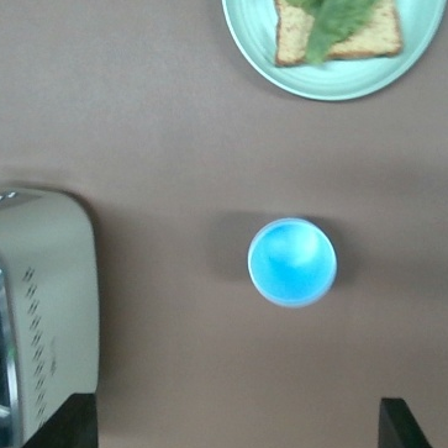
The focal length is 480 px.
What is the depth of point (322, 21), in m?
0.41
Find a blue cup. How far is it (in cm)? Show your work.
Position in the image: (291, 254)
Opposite edges: (248, 262), (336, 262)
Span in the image = 336 − 248 = 88 px
Real span ≈ 8.4 cm
Depth = focal length × real span ÷ span in the image = 480 × 8.4 ÷ 88 = 45.8 cm
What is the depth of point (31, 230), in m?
0.39
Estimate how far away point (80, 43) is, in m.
0.46
